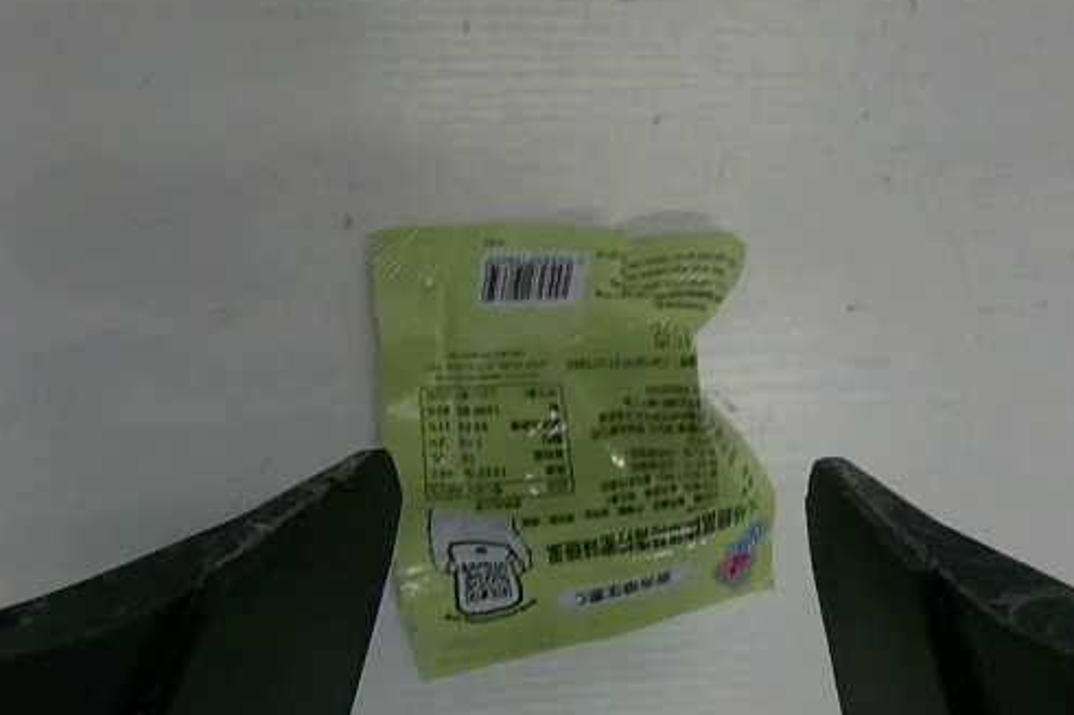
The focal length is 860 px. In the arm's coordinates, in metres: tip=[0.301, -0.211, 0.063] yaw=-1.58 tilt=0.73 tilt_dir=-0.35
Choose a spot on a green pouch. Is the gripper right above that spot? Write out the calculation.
Green pouch: pixel (569, 447)
Where the gripper would land: (562, 430)
Gap right in the picture ≈ 0.002 m
Gap up in the picture ≈ -0.004 m
Picture right, in the arm's axes = (cos(yaw), sin(yaw)) = (cos(-1.58), sin(-1.58)) = (-0.009, -1.000)
Picture up, in the arm's axes = (-sin(yaw), cos(yaw)) = (1.000, -0.009)
Move = gap right × picture right + gap up × picture up = 0.002 × (-0.009, -1.000) + (-0.004) × (1.000, -0.009) = (-0.004, -0.002) m
Goal = tip + move = (0.301, -0.211) + (-0.004, -0.002) = (0.297, -0.213) m
Distance to move = √((-0.004)² + (-0.002)²) = 0.004 m
Lined up (within 0.02 m)? 0.004 < 0.02, so yes
